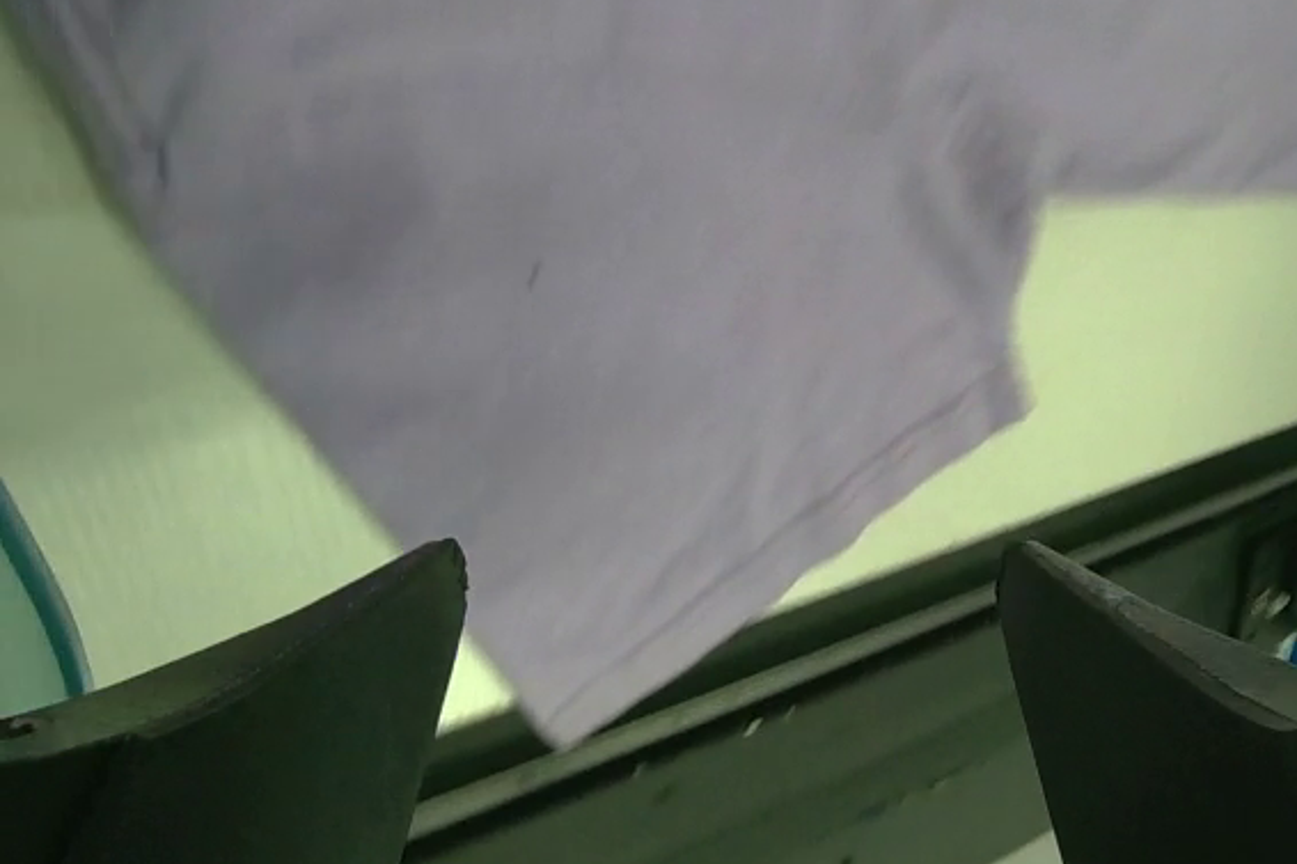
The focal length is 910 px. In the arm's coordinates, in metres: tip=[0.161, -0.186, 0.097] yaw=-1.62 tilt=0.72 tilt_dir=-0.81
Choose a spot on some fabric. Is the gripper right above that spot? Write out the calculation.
Fabric: at (608, 209)
Going straight down, the gripper lands at: (521, 406)
Error right in the picture ≈ 0.025 m
Error up in the picture ≈ 0.046 m
Picture right, in the arm's axes = (cos(yaw), sin(yaw)) = (cos(-1.62), sin(-1.62)) = (-0.049, -0.999)
Picture up, in the arm's axes = (-sin(yaw), cos(yaw)) = (0.999, -0.049)
Move = error right × picture right + error up × picture up = 0.025 × (-0.049, -0.999) + 0.046 × (0.999, -0.049) = (0.045, -0.027) m
Target = tip + move = (0.161, -0.186) + (0.045, -0.027) = (0.206, -0.213) m
Length of the move = √(0.045² + (-0.027)²) = 0.052 m
Lined up (within 0.02 m)? 0.052 ≥ 0.02, so no
